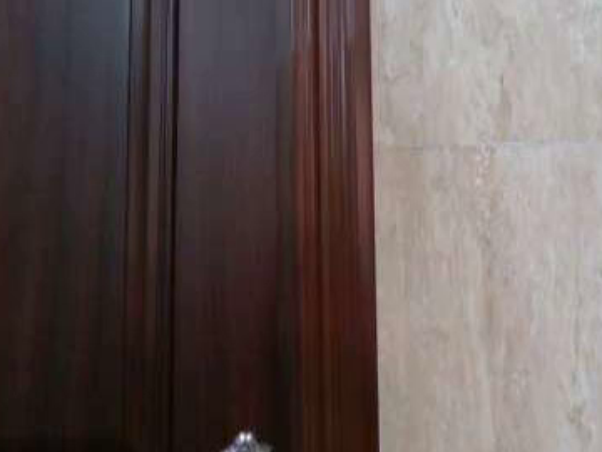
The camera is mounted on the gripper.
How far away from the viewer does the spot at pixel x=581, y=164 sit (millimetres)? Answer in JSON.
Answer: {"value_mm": 339}
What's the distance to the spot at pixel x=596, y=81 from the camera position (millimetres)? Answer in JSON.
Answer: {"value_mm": 346}
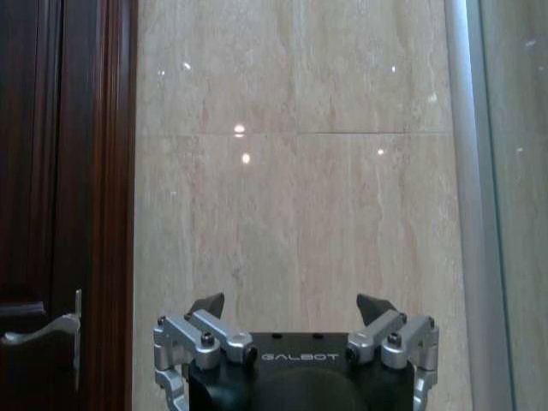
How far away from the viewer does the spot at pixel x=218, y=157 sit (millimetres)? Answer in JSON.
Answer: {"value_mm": 362}
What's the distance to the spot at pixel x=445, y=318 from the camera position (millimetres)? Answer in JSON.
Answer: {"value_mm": 353}
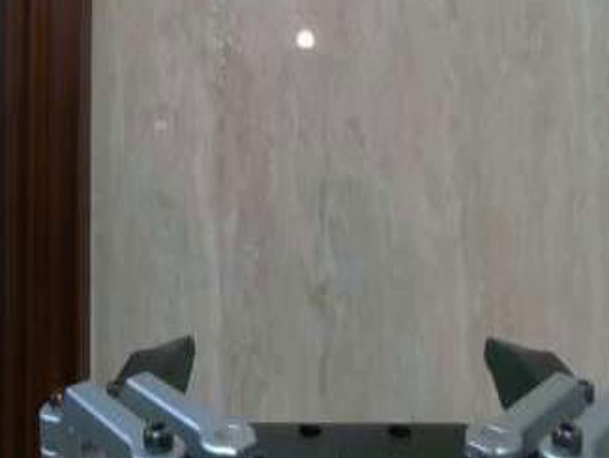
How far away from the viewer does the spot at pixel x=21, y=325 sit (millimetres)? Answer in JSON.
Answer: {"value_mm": 339}
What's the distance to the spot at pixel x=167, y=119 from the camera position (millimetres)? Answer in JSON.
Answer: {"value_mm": 344}
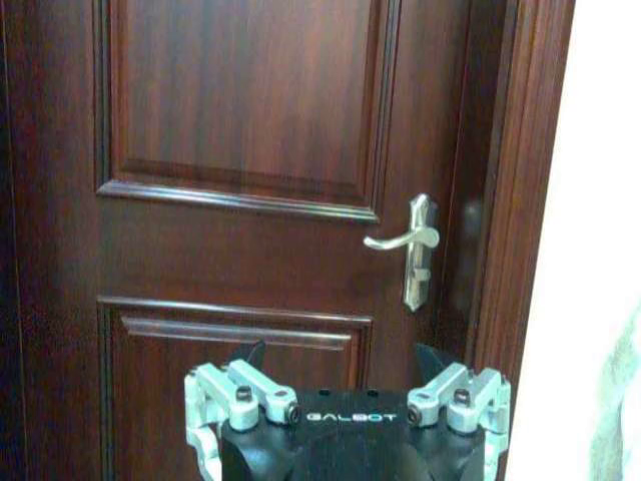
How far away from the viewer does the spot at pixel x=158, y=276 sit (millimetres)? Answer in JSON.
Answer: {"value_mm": 449}
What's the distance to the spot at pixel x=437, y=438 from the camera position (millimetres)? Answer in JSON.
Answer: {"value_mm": 114}
